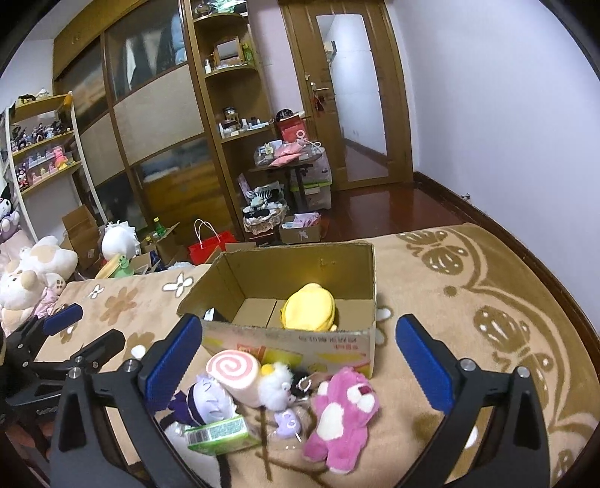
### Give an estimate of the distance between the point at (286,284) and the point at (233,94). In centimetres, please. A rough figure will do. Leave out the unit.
147

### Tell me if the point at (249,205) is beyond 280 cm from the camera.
no

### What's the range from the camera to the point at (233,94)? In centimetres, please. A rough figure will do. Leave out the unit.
126

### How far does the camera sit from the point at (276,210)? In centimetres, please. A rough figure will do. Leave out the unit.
142

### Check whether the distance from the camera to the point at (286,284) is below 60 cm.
yes

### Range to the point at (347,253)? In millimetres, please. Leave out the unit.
320

